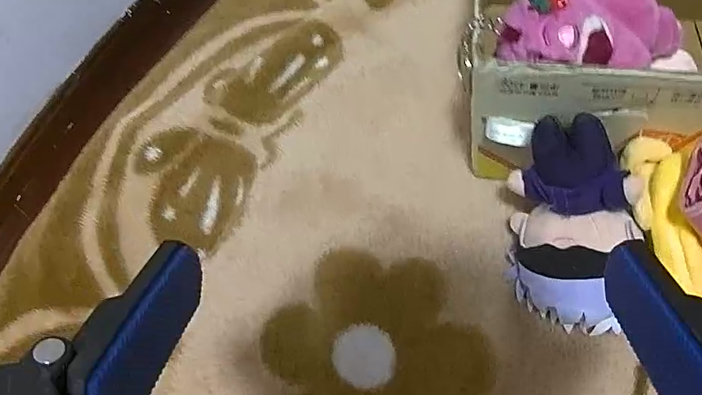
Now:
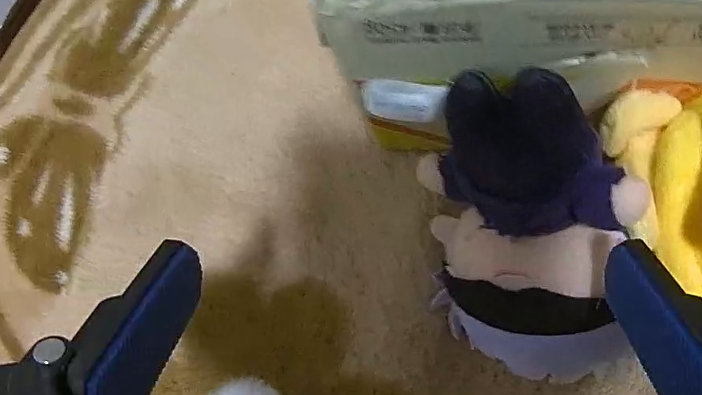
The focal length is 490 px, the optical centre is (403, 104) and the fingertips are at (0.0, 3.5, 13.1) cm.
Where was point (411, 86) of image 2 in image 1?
[514, 122]
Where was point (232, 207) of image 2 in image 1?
[366, 206]
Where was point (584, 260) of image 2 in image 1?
[607, 230]
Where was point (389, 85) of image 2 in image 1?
[501, 120]
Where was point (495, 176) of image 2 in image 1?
[558, 174]
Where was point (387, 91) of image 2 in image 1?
[500, 124]
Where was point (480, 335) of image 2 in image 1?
[537, 292]
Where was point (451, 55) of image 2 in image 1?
[540, 103]
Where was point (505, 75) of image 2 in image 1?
[568, 118]
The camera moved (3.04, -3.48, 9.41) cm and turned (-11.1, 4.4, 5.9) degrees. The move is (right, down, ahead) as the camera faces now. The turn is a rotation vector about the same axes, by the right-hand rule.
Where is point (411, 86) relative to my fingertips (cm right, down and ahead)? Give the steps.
Same point in image 1: (514, 122)
Lens distortion: small
With the camera's turn undone = (514, 122) rotated by (11.1, -4.4, -5.9) degrees = (473, 17)
Parallax in y = 17 - 86 = -69 px
Pixels from centre = 17 - 104 = -87 px
Depth = (focal length · move down - pixels from centre · move ahead) / parallax = (490 · (-3.48) - (-87) · 9.41) / (-69) = (-1705.2 - (-818.67)) / (-69) = -886.53 / (-69) = 12.8 cm
Right of the camera = (x - centre x) · depth / focal length = (411 - 403) · 12.8 / 490 = 0.2 cm
Down from the camera = (y - centre y) · depth / focal length = (86 - 104) · 12.8 / 490 = -0.5 cm
From the fingertips = (right, down, depth) - fingertips = (0.2, -0.5, 12.8) - (0.0, 3.5, 13.1) = (0.2, -4.0, -0.3) cm
Between the fingers? no
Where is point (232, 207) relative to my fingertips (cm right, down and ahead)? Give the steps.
Same point in image 1: (366, 206)
Lens distortion: too large to triangulate
Depth ≈ 19.0 cm
Right of the camera ≈ -7.1 cm
Down from the camera ≈ 4.2 cm
From the fingertips = (right, down, depth) - fingertips = (-7.1, 4.2, 19.0) - (0.0, 3.5, 13.1) = (-7.1, 0.7, 5.9) cm
Between the fingers? no
